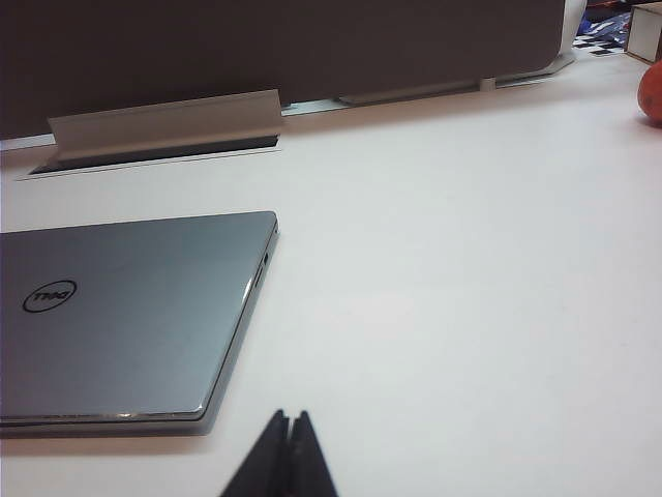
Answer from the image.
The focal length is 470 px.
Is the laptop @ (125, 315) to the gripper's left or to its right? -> Left.
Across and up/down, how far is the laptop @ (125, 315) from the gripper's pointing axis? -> Left: 14.9 centimetres, down: 14.0 centimetres.
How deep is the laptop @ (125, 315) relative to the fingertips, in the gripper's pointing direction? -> 20.1 centimetres.
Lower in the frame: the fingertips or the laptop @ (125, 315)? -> The fingertips.
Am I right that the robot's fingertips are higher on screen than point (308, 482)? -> Yes.
